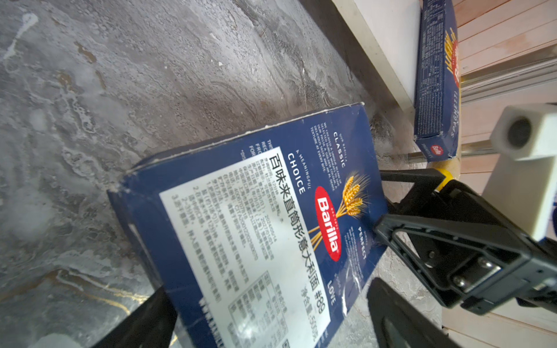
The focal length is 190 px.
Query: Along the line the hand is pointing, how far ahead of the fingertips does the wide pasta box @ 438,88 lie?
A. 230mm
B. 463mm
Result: A.
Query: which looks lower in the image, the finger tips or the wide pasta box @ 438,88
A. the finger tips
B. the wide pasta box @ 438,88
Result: A.
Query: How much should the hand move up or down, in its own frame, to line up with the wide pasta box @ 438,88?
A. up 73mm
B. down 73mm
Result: A.
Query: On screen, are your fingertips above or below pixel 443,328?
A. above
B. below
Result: A.
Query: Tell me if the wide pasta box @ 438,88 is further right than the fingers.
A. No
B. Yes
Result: B.
